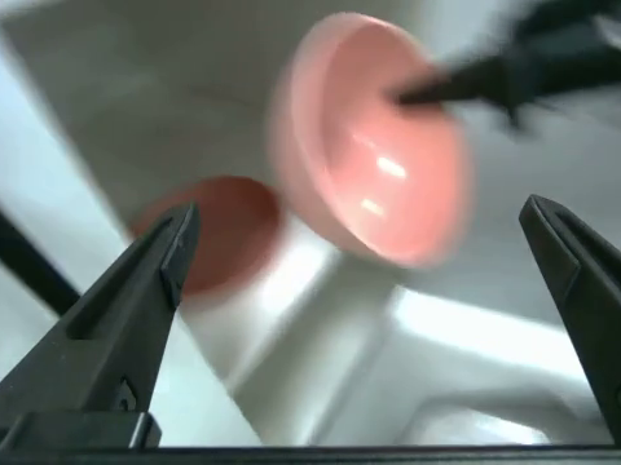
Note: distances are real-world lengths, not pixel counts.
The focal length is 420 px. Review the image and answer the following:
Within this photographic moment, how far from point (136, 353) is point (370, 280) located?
0.660 meters

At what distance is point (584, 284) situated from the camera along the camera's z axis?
0.306ft

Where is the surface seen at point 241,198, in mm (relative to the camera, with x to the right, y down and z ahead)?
(-74, -37, 468)

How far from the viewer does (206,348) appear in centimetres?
36.7

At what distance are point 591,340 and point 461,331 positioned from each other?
73.9cm

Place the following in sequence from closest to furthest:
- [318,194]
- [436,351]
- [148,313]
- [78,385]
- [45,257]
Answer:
1. [78,385]
2. [148,313]
3. [45,257]
4. [318,194]
5. [436,351]

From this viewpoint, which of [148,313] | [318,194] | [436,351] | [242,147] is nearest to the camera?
[148,313]

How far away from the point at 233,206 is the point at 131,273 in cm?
36.8

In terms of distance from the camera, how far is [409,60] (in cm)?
27.8

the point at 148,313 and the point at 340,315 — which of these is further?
the point at 340,315

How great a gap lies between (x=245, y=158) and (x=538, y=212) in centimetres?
48.9

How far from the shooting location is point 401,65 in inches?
11.02

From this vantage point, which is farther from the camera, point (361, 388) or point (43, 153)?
point (361, 388)

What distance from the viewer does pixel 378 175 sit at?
1.026ft

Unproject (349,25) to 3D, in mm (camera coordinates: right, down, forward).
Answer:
(23, -121, 248)

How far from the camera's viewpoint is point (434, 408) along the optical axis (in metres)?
0.686

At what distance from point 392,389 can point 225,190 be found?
0.456m

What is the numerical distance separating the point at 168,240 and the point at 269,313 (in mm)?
286

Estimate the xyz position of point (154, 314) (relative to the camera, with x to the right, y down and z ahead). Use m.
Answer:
(-0.035, 0.018, 0.097)

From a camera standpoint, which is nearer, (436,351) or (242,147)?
(242,147)

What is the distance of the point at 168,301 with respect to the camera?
10.6 cm

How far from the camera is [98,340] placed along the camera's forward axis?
0.079m

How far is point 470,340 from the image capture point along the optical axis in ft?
2.508
